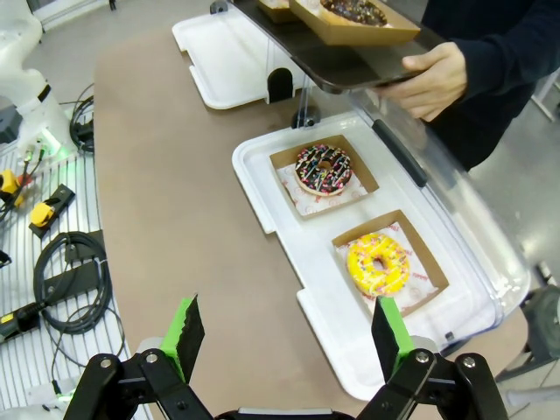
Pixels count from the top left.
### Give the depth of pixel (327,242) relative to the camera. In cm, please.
The camera is 47.2 centimeters from pixel (327,242).

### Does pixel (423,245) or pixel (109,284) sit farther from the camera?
Pixel (109,284).

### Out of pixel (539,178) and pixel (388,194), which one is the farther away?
pixel (539,178)

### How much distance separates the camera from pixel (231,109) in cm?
Roughly 62.4 centimeters from the viewpoint.

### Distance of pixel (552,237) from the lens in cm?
Maybe 154.0 centimeters.

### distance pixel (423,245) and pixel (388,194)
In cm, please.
Straight line: 11.0 centimeters.

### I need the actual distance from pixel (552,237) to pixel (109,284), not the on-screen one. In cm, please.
Best guess: 235.7 centimeters.

